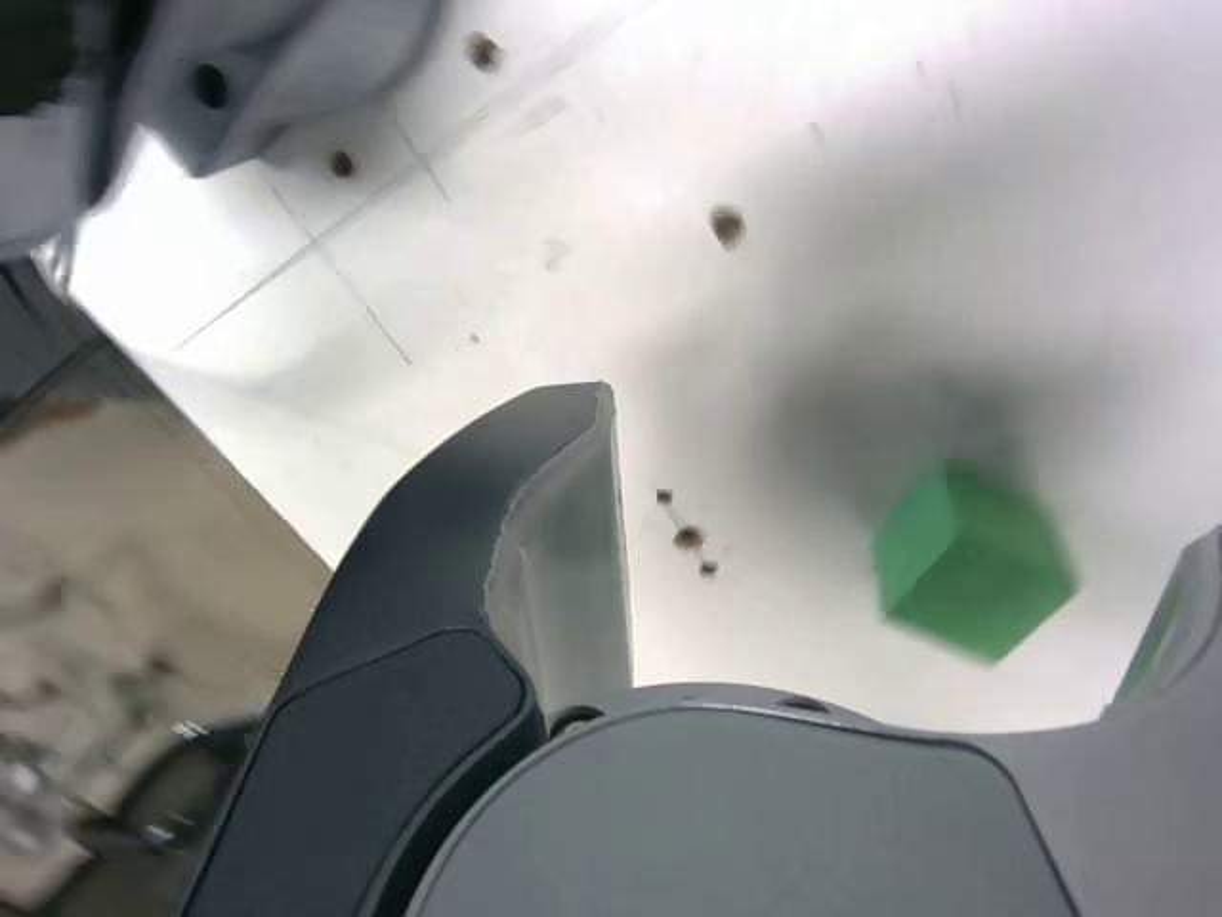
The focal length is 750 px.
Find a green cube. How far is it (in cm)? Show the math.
Pixel: (972, 562)
Edges: (886, 520), (1058, 606)
Apparent size = sqrt((1058 - 886)**2 + (606 - 520)**2) = 192 px
True size ~ 5.8 cm
Distance from the camera = focal length * true size / apparent size = 750 * 5.8 / 192 = 22.7 cm
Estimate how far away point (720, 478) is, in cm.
26.5
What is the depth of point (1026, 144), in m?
0.188
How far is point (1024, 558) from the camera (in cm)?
21.2
